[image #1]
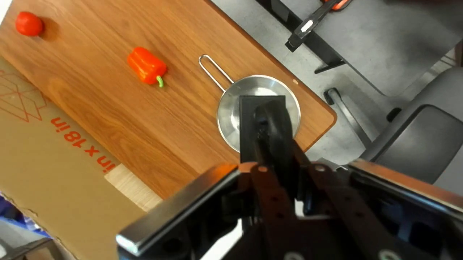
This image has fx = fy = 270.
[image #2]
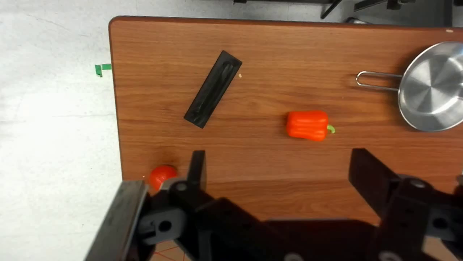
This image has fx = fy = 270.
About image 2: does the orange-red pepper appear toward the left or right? Right.
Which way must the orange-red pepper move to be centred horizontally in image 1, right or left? Right.
